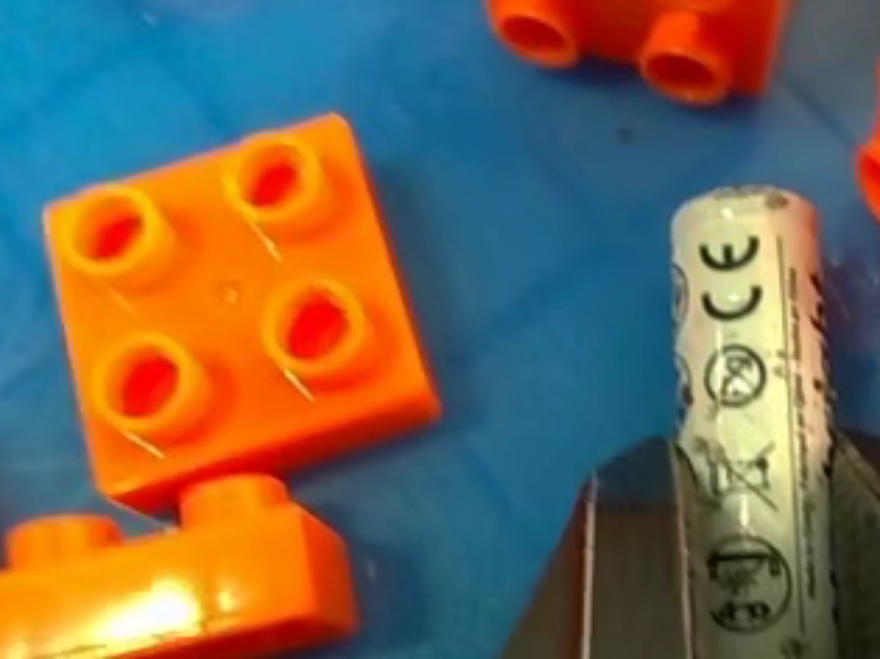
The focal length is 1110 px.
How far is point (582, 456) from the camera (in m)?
0.106
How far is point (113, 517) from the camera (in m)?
0.104
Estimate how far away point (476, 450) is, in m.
0.106
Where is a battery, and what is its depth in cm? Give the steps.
Pixel: (750, 314)
Opposite edges: (692, 467), (829, 461)
Apparent size = sqrt((829 - 692)**2 + (467 - 461)**2) = 137 px
Real size ~ 1.1 cm
Depth = focal length * real size / apparent size = 1110 * 1.1 / 137 = 8.9 cm
